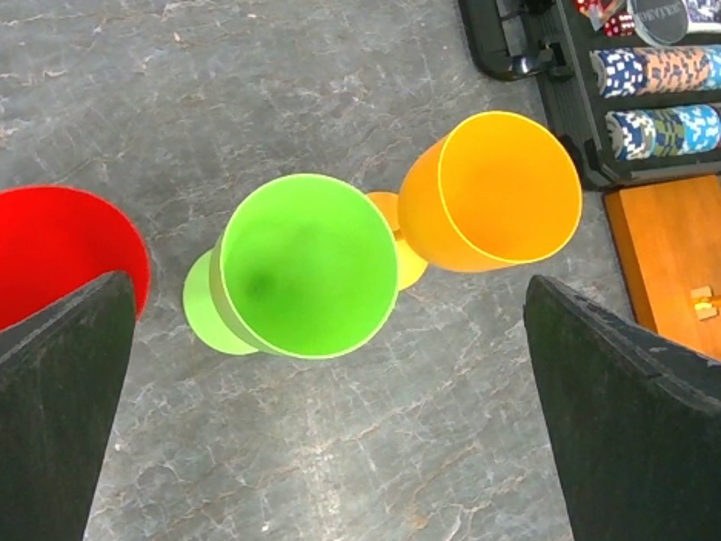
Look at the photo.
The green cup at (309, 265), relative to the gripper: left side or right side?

left

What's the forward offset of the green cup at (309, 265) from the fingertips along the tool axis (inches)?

5

